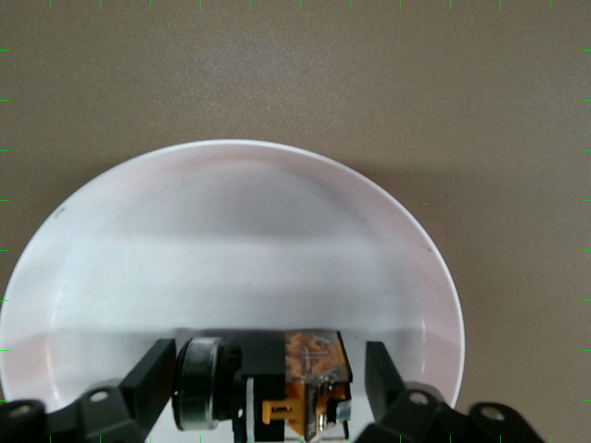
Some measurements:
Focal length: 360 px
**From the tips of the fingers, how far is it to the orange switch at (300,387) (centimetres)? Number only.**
3.7

